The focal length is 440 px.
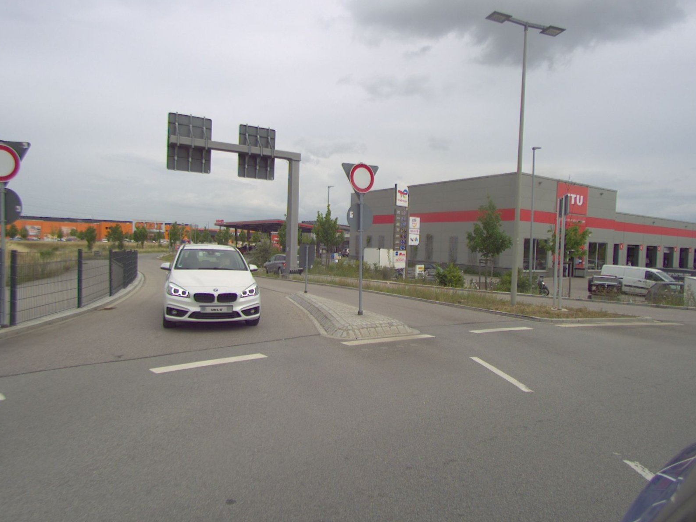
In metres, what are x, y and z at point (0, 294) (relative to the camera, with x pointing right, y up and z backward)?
(-9.94, -0.93, -11.86)

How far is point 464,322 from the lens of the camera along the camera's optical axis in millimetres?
9536

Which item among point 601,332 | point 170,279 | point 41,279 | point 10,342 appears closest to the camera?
point 10,342

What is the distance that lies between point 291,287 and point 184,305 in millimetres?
10711

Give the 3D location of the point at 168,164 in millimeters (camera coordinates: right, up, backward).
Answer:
(-9804, 5102, -23208)

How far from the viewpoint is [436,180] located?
46494mm

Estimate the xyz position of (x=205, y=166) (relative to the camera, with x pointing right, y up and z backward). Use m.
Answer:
(-8.08, 5.14, -24.24)

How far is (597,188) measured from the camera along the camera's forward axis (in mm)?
45897

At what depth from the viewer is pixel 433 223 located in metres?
46.8

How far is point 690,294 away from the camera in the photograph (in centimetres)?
1761

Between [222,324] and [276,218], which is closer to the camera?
[222,324]

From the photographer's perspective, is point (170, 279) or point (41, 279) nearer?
point (170, 279)

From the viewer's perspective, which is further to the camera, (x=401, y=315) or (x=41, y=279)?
(x=41, y=279)

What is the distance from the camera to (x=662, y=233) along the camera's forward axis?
188 ft

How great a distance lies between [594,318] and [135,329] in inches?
398

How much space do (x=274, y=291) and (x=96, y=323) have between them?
8123mm

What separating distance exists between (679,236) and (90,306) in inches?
2782

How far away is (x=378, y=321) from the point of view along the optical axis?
816cm

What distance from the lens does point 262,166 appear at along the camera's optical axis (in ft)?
85.3

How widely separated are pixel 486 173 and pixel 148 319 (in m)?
38.1

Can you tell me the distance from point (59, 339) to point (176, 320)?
183 centimetres

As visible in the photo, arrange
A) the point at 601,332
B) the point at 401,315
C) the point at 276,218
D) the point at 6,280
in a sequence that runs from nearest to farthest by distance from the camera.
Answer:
the point at 601,332 → the point at 401,315 → the point at 6,280 → the point at 276,218

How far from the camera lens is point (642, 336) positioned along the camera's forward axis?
8394 millimetres
